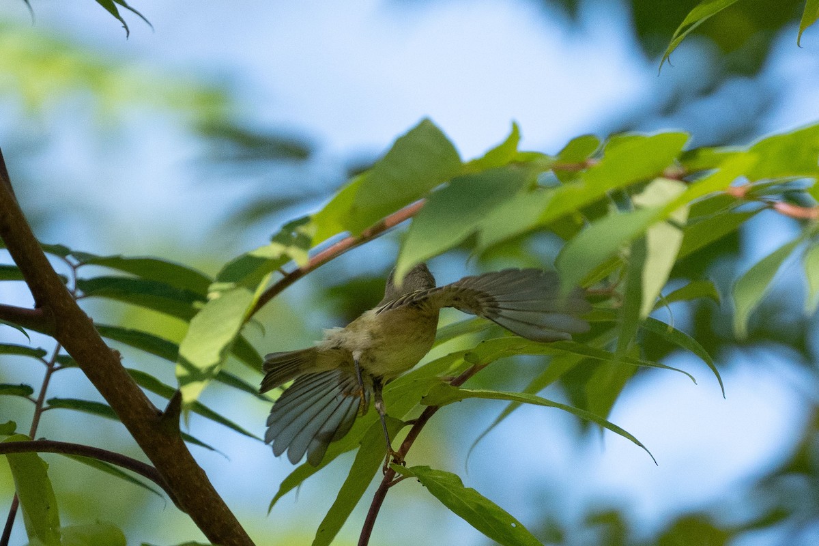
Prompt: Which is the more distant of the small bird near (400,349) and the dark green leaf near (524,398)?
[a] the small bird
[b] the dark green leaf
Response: [a]

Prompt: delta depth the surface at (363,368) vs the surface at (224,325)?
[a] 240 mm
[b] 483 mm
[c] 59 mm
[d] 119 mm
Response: [a]

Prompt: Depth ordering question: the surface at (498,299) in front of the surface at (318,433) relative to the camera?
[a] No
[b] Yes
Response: [b]

